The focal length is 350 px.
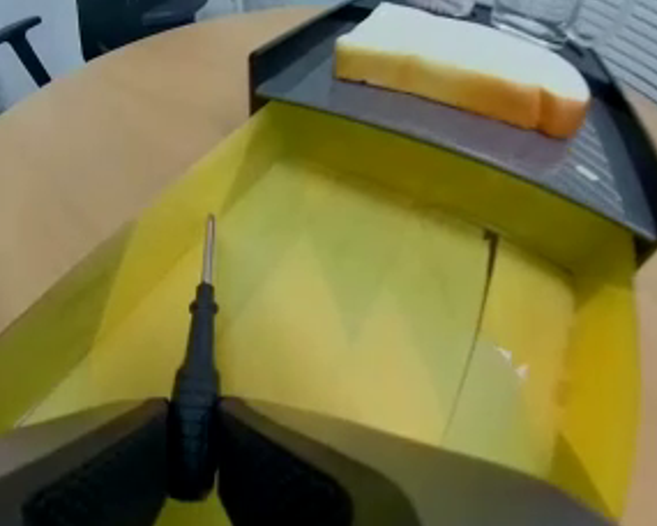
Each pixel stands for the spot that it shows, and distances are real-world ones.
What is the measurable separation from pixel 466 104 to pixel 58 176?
0.863ft

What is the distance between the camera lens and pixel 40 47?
2.924ft

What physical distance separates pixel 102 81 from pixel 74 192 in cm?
19.6

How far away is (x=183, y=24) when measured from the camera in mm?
608

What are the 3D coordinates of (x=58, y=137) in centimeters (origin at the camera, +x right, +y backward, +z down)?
(-22.2, -22.0, -10.8)

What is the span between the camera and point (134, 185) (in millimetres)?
197

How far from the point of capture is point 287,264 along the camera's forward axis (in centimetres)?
17.1

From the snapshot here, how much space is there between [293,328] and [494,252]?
0.117 metres

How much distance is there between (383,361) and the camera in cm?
15.0

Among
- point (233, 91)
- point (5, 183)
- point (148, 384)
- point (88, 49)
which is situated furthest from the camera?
point (88, 49)

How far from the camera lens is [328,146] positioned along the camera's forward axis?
0.618 feet

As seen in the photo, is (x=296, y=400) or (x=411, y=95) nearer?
(x=296, y=400)

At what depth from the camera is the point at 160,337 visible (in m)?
0.136

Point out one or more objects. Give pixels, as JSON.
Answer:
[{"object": "screwdriver", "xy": [194, 351]}]

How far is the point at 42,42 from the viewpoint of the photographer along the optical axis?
2.906 feet

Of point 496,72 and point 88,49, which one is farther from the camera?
point 88,49

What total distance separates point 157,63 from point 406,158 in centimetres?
32.0

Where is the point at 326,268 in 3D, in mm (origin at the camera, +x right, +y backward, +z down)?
(-1, -173, 3)
